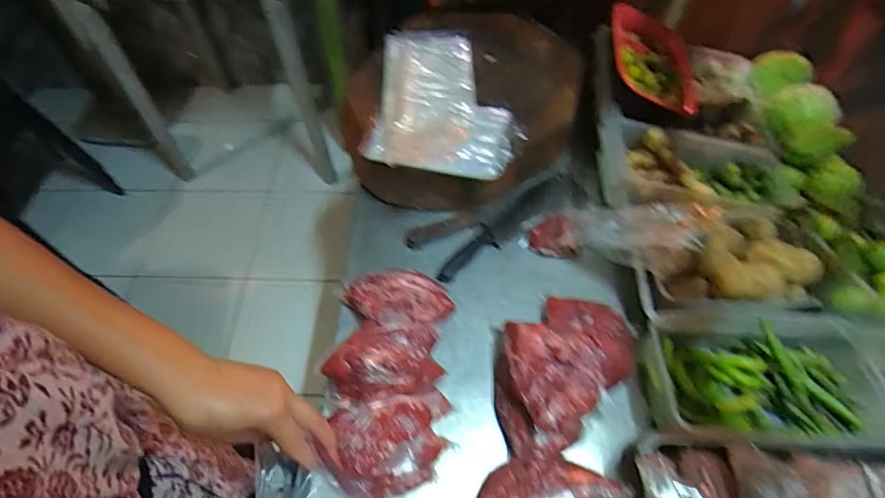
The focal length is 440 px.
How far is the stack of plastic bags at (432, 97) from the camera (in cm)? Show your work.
Endpoints: (366, 136), (522, 136)
Real size ≈ 26.8 cm
Apparent size = 522 − 366 = 156 px
Depth = focal length × real size ÷ apparent size = 440 × 26.8 ÷ 156 = 75.6 cm
